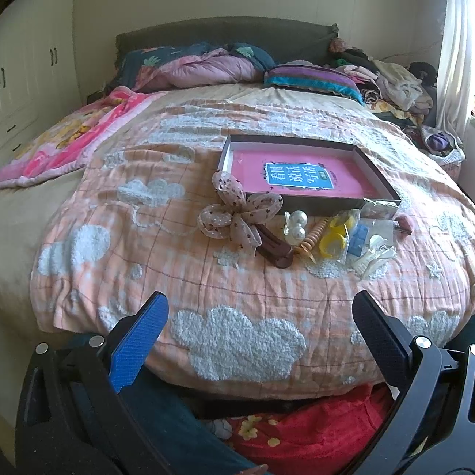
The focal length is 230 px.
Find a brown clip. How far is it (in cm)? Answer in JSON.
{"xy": [276, 252], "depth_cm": 27.5}
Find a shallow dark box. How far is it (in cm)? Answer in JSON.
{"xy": [377, 174], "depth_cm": 39.2}
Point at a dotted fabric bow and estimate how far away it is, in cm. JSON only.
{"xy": [239, 212], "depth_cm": 28.5}
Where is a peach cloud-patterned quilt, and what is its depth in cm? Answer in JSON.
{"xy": [234, 292], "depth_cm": 25.0}
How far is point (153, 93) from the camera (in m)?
1.006
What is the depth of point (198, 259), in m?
0.273
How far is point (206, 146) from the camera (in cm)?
48.6
